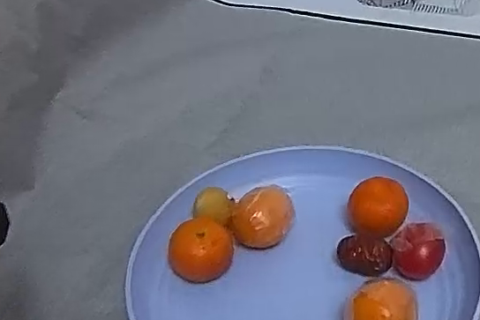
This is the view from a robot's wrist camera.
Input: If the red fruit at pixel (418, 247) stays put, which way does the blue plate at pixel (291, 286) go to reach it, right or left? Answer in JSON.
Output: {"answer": "right"}
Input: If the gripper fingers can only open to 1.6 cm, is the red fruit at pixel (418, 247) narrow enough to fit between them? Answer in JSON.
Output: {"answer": false}
